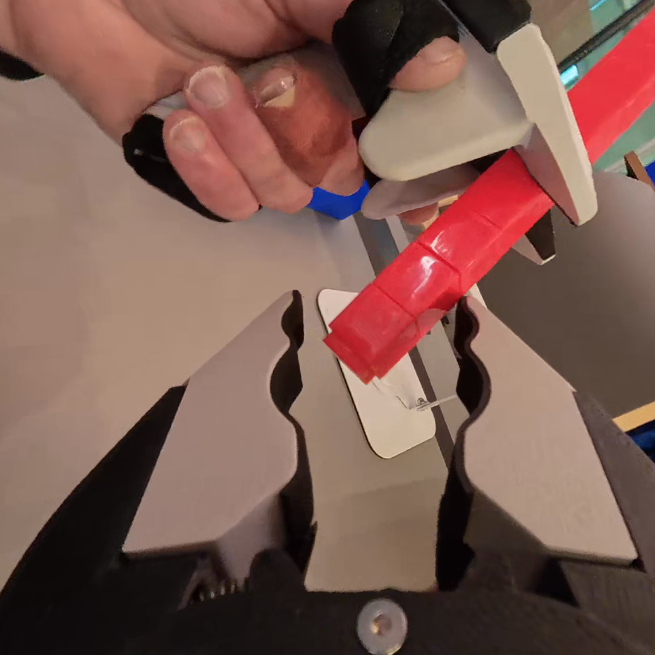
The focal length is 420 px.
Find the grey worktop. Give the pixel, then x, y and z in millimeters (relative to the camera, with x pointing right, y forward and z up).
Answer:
(43,274), at (-191, 318, 36)

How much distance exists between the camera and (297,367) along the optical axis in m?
0.106

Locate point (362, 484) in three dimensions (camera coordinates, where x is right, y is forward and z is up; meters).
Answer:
(0.041, 0.440, -0.169)

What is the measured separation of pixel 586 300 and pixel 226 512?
491 millimetres

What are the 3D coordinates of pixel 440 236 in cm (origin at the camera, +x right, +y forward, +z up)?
(3.7, 13.1, 2.9)

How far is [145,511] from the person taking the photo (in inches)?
2.75

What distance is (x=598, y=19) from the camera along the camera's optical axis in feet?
13.051

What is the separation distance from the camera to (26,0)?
5.72 inches

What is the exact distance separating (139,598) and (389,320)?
9.1 centimetres

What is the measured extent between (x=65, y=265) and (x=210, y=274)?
12.1 cm

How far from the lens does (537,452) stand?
7.2 cm

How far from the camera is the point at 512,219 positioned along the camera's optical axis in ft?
0.418

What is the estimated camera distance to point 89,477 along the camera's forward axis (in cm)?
7.6

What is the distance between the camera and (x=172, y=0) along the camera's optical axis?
0.446ft

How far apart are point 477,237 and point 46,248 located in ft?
1.034
